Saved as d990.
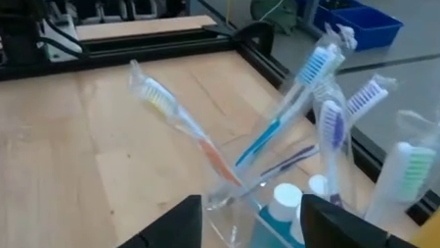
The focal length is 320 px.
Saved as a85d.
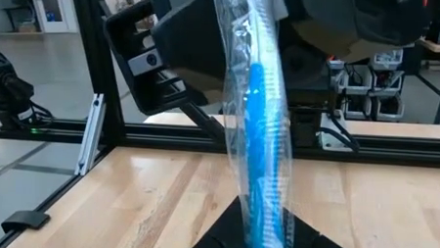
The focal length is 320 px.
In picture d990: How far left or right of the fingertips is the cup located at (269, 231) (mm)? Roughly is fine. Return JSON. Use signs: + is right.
{"right_mm": 28}

